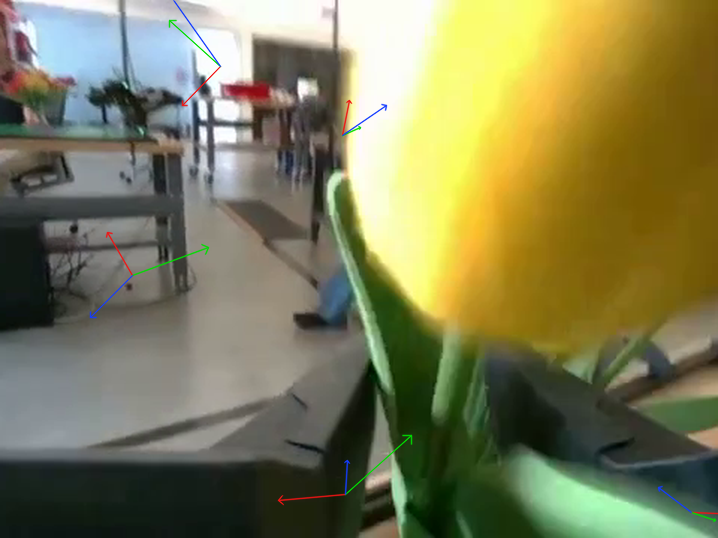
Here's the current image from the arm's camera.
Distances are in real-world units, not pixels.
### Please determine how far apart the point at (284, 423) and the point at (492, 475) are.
34 millimetres

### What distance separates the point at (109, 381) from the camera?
2161 millimetres

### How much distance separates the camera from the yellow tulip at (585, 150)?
51 millimetres

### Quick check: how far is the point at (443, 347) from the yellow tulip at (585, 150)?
41 millimetres

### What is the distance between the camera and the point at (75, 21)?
3474 millimetres

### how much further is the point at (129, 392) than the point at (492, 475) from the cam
2020 millimetres

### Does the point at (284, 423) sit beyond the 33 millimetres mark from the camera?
yep

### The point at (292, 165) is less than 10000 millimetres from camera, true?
yep

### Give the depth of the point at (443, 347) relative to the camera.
81 millimetres

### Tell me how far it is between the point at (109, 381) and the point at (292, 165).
3237 millimetres

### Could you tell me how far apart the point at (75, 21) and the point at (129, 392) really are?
2802 millimetres

